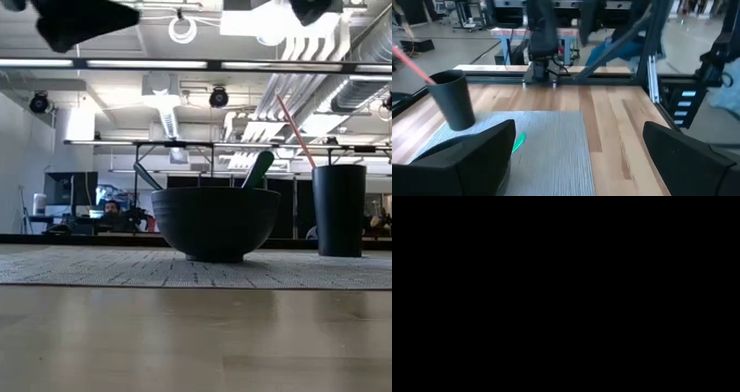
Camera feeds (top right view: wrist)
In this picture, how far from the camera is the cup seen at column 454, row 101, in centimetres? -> Roughly 38.6 cm from the viewpoint.
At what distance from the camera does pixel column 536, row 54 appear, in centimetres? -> Roughly 56.3 cm.
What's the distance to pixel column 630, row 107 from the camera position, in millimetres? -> Around 519 mm.
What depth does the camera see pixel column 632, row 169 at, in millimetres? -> Depth: 341 mm.
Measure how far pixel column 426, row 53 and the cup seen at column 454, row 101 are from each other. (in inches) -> 159.9 in or so.
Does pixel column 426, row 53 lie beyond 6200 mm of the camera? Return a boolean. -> False
